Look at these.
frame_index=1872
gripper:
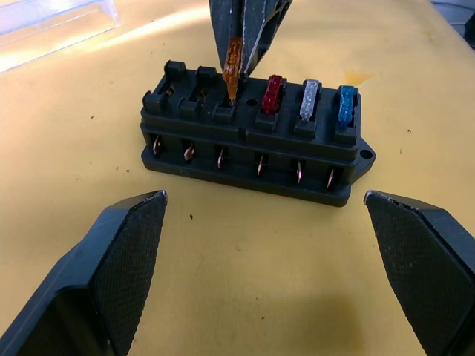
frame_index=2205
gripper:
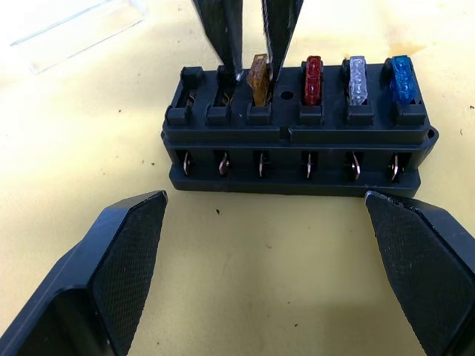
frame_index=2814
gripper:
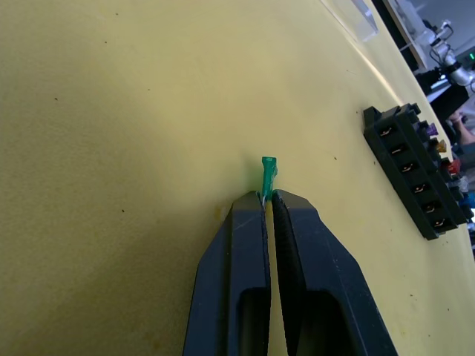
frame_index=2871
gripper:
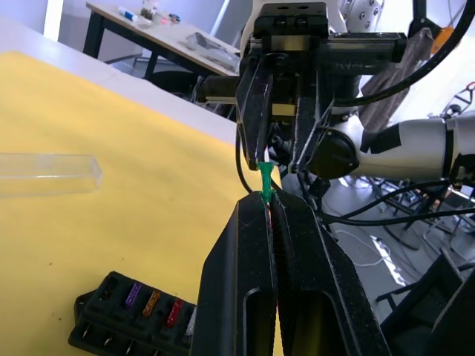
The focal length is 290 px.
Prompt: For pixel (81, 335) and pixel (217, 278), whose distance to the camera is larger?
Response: That would be pixel (81, 335).

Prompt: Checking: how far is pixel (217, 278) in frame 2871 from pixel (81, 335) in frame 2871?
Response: I get 17.5 cm.

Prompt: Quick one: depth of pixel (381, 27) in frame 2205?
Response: Depth: 16.7 cm.

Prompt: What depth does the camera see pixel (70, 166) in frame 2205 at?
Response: Looks like 14.3 cm.

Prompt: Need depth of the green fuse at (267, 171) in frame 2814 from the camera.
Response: Its depth is about 10.5 cm.

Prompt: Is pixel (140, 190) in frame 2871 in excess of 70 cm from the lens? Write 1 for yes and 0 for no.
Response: 0

